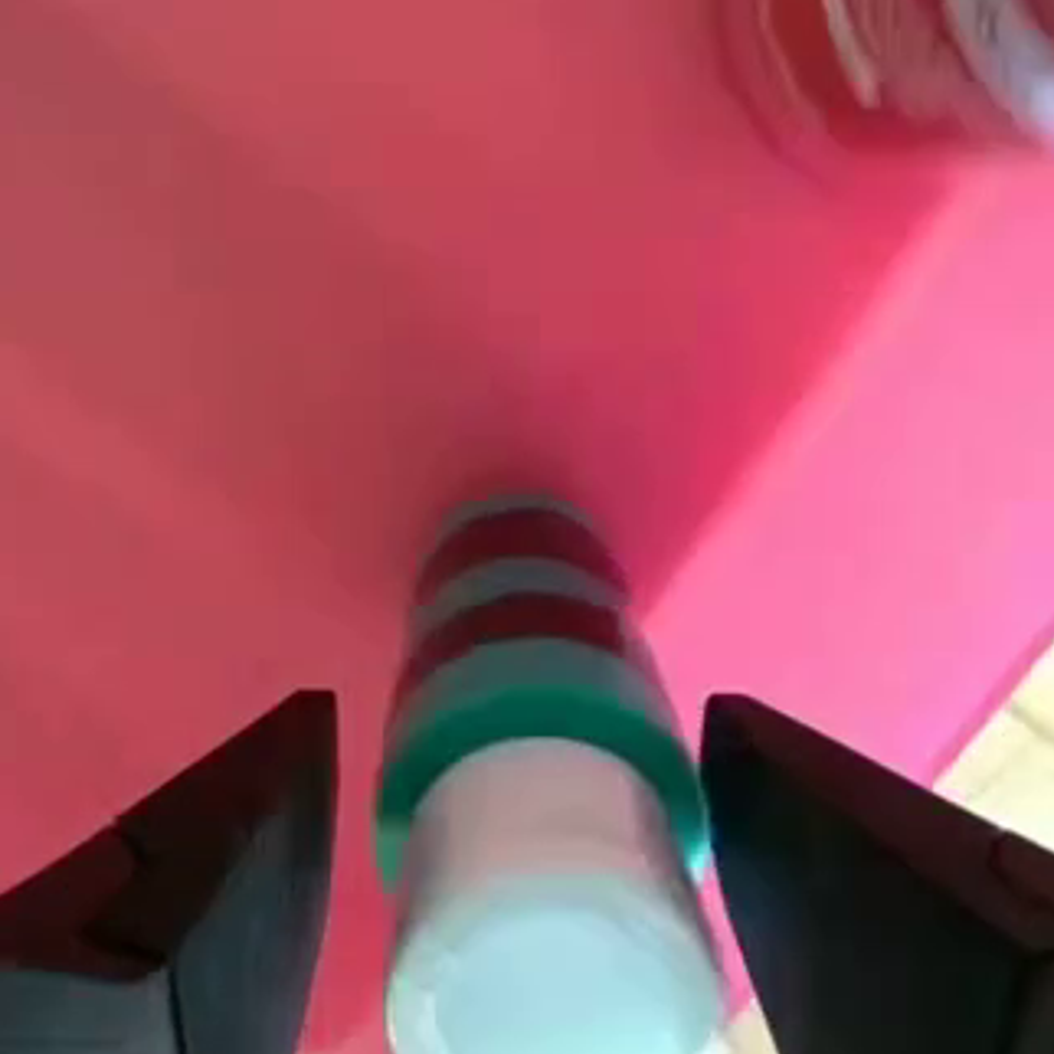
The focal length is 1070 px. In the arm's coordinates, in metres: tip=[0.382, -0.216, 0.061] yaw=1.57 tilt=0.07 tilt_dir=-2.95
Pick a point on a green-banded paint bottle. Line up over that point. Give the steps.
Green-banded paint bottle: at (531, 862)
Where the gripper would land: (532, 738)
Gap right in the picture ≈ -0.003 m
Gap up in the picture ≈ 0.006 m (measured parallel to the ground, though from here the point appears below the landing spot)
Picture right, in the arm's axes = (cos(yaw), sin(yaw)) = (cos(1.57), sin(1.57)) = (0.001, 1.000)
Picture up, in the arm's axes = (-sin(yaw), cos(yaw)) = (-1.000, 0.001)
Move = gap right · picture right + gap up · picture up = -0.003 · (0.001, 1.000) + 0.006 · (-1.000, 0.001) = (-0.006, -0.003) m
New position = tip + move = (0.382, -0.216) + (-0.006, -0.003) = (0.376, -0.219) m
Distance to move = √((-0.006)² + (-0.003)²) = 0.007 m
Lined up already (within 0.02 m)? 0.007 < 0.02, so yes
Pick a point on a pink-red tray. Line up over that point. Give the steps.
Pink-red tray: at (44, 469)
Where the gripper would land: (532, 738)
Gap right in the picture ≈ -0.074 m
Gap up in the picture ≈ 0.013 m
Picture right, in the arm's axes = (cos(yaw), sin(yaw)) = (cos(1.57), sin(1.57)) = (0.001, 1.000)
Picture up, in the arm's axes = (-sin(yaw), cos(yaw)) = (-1.000, 0.001)
Move = gap right · picture right + gap up · picture up = -0.074 · (0.001, 1.000) + 0.013 · (-1.000, 0.001) = (-0.013, -0.074) m
New position = tip + move = (0.382, -0.216) + (-0.013, -0.074) = (0.369, -0.290) m
Distance to move = √((-0.013)² + (-0.074)²) = 0.075 m
Lined up already (within 0.02 m)? 0.075 ≥ 0.02, so no
